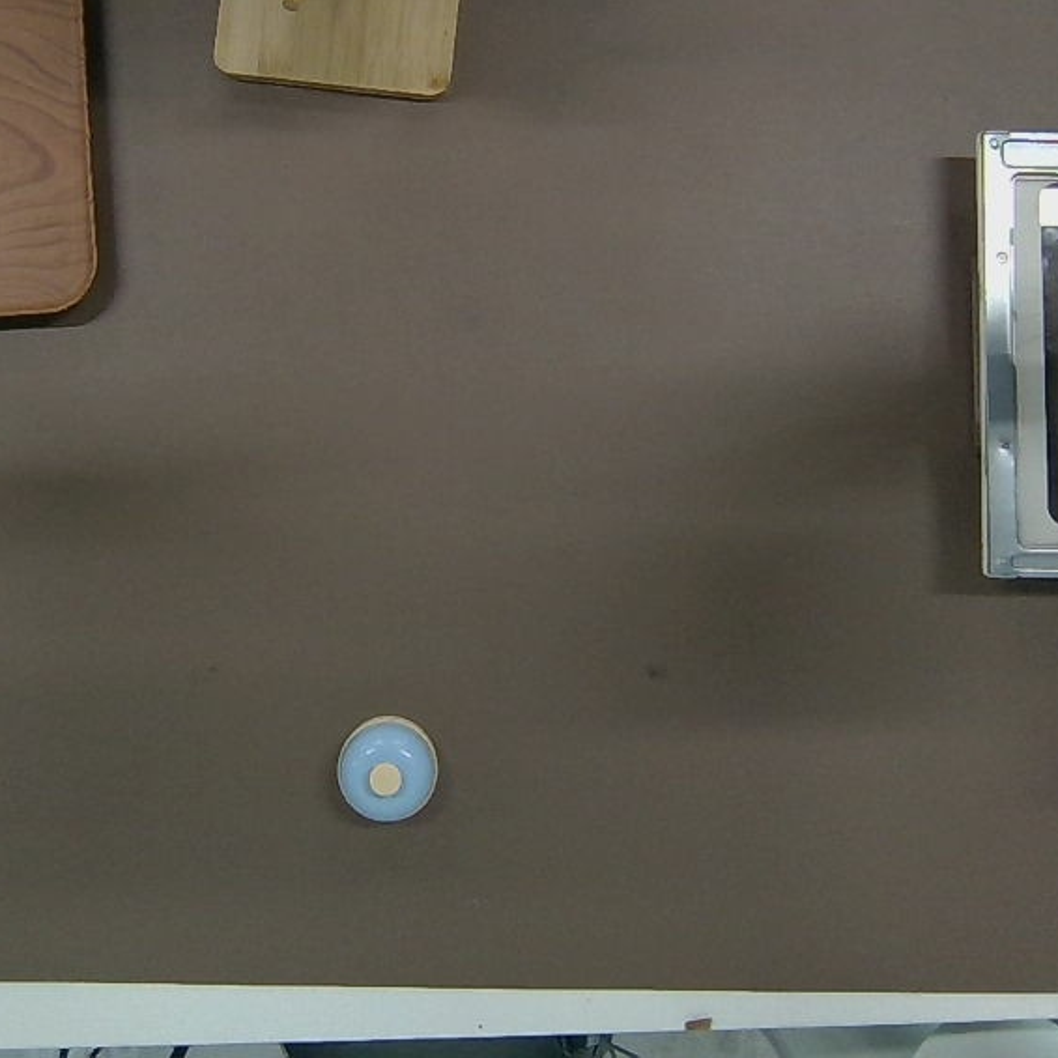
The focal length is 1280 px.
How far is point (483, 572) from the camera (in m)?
0.841
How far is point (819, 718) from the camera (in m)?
0.837
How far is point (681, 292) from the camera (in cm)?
85.6
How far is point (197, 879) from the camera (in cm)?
81.9
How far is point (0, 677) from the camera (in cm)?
83.7
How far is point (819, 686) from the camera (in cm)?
83.9
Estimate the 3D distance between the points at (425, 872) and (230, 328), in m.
0.375
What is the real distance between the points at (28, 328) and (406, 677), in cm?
34.1
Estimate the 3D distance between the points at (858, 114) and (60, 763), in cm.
68.6
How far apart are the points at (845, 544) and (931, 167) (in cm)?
26.3
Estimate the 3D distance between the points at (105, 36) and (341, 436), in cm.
31.7
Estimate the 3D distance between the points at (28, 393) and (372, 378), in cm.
22.8
